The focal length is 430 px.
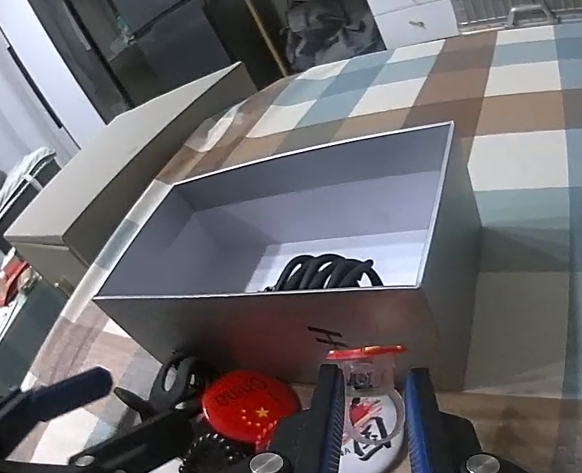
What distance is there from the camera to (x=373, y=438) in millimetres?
150

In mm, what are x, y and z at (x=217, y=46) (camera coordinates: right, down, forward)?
(-367, -865, 1841)

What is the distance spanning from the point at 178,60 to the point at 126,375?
201.8 centimetres

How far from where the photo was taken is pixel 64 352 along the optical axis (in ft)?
1.085

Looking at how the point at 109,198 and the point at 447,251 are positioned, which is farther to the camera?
the point at 109,198

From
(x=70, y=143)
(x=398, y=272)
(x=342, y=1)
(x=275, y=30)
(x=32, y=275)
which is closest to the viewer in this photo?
(x=398, y=272)

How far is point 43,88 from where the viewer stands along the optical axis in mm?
2654

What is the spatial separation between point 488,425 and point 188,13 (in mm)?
2041

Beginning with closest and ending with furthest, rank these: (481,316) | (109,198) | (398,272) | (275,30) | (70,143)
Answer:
(481,316) < (398,272) < (109,198) < (275,30) < (70,143)

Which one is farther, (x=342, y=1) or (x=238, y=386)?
(x=342, y=1)

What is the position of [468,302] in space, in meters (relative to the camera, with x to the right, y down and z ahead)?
(0.073, 0.027, 0.168)

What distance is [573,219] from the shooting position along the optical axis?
7.21 inches

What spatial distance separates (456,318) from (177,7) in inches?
80.19

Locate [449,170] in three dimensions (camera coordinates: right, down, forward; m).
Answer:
(0.060, -0.026, 0.158)

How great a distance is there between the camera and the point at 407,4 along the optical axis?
1.406 metres

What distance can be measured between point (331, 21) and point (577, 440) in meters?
1.957

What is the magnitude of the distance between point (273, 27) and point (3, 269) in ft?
5.225

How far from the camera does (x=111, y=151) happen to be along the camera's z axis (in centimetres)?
59.0

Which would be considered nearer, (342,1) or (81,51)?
(342,1)

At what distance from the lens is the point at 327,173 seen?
226 mm

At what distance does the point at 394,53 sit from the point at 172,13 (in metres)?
1.702

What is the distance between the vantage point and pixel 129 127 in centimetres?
66.6

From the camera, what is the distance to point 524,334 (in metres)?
0.155
